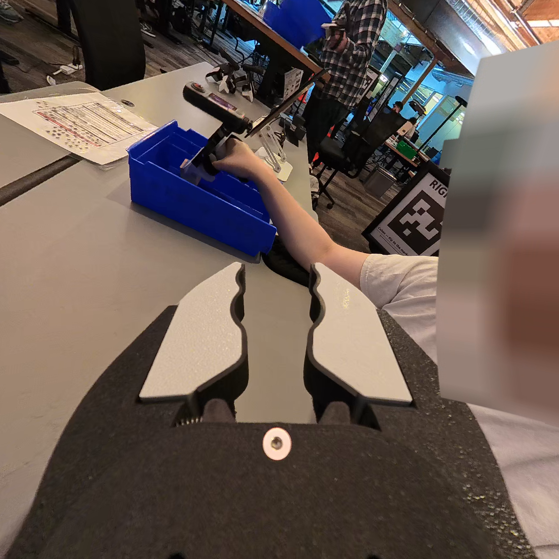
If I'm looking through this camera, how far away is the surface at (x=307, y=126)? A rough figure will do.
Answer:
Roughly 2.0 metres
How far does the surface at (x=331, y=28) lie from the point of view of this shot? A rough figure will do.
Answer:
Roughly 1.5 metres
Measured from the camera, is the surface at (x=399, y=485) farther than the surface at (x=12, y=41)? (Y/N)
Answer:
N
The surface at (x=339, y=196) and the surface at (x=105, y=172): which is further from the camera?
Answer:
The surface at (x=339, y=196)
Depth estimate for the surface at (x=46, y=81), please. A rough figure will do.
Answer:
Roughly 1.7 metres
